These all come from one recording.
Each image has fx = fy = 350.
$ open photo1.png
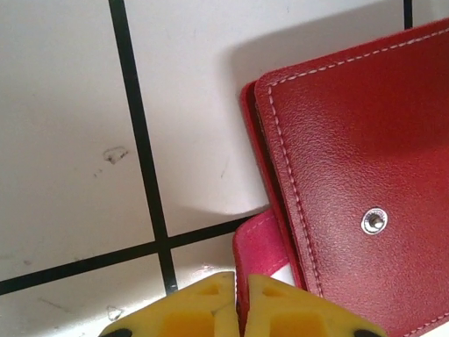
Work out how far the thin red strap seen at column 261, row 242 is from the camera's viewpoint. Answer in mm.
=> 112 mm
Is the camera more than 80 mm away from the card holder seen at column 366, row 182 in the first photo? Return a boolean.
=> True
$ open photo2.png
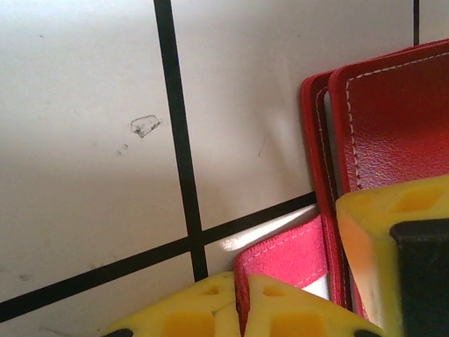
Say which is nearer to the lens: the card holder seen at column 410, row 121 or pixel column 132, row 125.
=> Pixel column 132, row 125
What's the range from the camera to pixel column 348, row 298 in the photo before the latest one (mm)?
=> 113 mm
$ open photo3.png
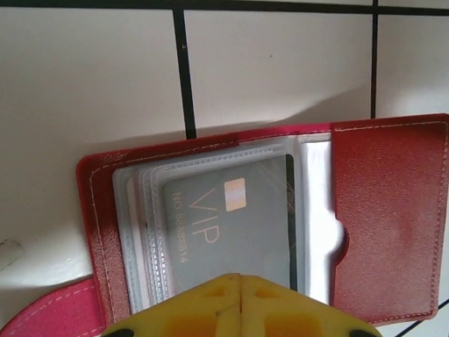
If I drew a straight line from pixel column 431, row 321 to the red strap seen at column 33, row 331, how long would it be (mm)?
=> 260 mm
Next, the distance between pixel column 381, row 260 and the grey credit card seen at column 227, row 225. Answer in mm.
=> 82 mm
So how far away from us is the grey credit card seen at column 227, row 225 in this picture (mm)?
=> 127 mm
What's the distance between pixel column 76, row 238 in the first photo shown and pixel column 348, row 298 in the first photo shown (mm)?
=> 87 mm
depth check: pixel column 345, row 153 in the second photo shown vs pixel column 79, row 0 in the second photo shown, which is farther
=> Pixel column 345, row 153 in the second photo shown
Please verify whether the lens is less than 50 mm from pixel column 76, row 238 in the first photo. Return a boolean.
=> False
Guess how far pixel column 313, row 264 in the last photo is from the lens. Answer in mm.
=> 154 mm
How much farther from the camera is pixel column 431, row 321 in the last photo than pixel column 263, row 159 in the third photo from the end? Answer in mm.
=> 140 mm
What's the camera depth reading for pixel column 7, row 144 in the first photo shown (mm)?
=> 89 mm
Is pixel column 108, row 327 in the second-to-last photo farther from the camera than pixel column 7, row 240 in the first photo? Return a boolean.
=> False
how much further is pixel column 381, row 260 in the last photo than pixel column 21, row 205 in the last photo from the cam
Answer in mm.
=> 57 mm
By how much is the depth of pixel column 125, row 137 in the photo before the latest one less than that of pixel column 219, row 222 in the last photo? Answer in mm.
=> 51 mm
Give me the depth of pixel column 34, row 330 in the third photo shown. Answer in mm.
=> 108 mm
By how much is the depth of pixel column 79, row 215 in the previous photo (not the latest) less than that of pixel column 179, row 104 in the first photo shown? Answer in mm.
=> 31 mm
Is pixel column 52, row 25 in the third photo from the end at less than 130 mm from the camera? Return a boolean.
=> True
